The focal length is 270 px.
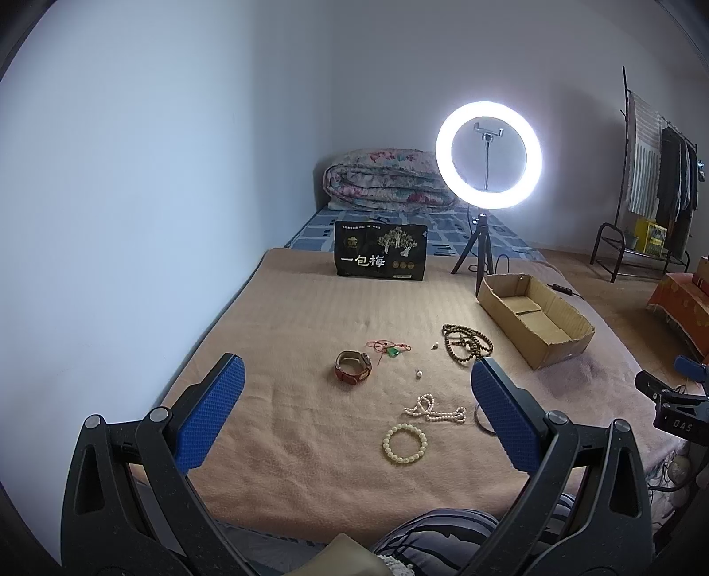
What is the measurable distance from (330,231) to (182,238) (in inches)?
29.08

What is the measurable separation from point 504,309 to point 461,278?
0.813 ft

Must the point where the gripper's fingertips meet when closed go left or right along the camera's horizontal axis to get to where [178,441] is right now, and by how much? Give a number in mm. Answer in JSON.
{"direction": "left", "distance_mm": 51}

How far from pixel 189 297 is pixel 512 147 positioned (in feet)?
2.58

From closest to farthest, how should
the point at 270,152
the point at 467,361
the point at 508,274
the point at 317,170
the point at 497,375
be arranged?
the point at 497,375 → the point at 467,361 → the point at 508,274 → the point at 270,152 → the point at 317,170

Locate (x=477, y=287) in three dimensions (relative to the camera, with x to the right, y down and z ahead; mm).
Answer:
(312, 18, 652)

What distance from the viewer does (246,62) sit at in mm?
512

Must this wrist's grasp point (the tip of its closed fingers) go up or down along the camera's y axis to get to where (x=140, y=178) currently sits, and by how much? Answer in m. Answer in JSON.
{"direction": "up", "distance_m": 0.193}

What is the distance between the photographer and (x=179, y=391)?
0.36m

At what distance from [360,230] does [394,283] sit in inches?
6.31

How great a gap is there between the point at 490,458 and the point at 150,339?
1.792 ft

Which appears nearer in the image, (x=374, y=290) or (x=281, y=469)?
(x=281, y=469)

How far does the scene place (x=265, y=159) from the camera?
74.7 centimetres

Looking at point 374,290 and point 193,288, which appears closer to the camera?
point 193,288

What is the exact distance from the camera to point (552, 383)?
0.37 meters

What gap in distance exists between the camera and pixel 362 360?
438mm

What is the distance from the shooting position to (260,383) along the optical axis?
405 millimetres

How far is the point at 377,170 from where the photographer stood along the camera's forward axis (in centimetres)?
130.0

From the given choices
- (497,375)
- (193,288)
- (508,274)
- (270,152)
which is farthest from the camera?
(270,152)

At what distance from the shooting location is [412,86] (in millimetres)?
1444

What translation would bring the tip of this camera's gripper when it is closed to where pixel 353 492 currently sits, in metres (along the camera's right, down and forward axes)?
(-0.002, 0.218, 0.124)

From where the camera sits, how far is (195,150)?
428mm

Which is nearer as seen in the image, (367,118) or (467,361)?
(467,361)

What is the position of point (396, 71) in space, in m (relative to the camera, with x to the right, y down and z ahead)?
(0.274, -1.381, 1.402)

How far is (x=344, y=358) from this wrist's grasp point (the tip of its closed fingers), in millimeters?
342

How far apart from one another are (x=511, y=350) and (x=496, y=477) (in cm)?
26.9

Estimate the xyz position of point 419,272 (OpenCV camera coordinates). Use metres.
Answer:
(0.167, -0.022, 0.701)
